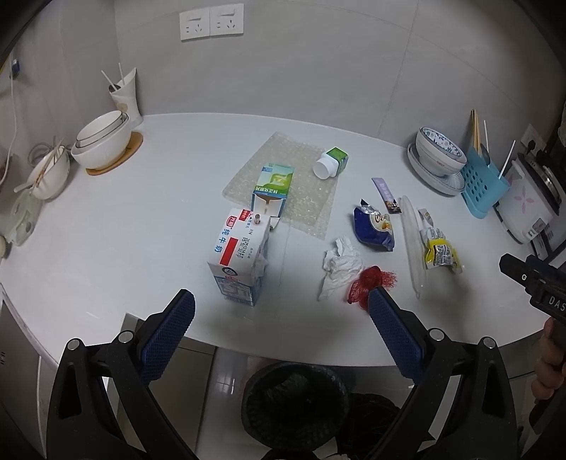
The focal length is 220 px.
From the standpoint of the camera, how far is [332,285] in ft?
0.905

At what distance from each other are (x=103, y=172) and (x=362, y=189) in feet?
1.942

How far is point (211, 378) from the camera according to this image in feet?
2.621

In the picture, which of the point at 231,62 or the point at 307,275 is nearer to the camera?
the point at 307,275

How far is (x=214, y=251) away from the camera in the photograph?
18.2 centimetres

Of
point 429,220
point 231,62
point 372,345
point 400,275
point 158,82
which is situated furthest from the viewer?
point 158,82

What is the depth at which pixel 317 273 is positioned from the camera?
0.967ft

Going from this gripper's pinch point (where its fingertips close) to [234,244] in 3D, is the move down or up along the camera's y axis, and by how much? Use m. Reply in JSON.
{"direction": "up", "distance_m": 0.024}

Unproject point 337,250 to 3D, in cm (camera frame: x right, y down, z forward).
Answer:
(8.4, 2.7, 31.5)

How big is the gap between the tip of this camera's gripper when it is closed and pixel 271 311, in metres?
0.146

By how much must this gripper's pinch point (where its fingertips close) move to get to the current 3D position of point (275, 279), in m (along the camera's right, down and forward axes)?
(-0.007, 0.028, 0.155)

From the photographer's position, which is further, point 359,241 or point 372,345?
point 359,241

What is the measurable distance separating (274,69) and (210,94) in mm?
192

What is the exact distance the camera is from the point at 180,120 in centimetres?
52.0

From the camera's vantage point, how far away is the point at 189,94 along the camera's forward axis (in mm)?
492

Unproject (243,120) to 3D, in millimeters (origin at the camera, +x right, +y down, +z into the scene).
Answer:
(-99, -298, 520)

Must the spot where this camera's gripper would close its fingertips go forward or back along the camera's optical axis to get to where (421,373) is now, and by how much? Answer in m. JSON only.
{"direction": "back", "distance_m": 0.079}

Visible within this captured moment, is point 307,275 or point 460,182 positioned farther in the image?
point 460,182

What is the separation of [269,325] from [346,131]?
51.6cm

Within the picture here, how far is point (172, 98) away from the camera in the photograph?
0.500m

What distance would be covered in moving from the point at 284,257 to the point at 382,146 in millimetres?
433

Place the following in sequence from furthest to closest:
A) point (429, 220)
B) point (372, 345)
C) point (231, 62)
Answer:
point (231, 62), point (429, 220), point (372, 345)

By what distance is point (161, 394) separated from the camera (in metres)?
0.480

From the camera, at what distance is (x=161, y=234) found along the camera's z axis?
1.013 feet

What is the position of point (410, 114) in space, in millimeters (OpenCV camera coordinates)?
(344, -311, 439)

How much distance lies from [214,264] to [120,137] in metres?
0.434

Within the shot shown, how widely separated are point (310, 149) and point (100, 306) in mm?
501
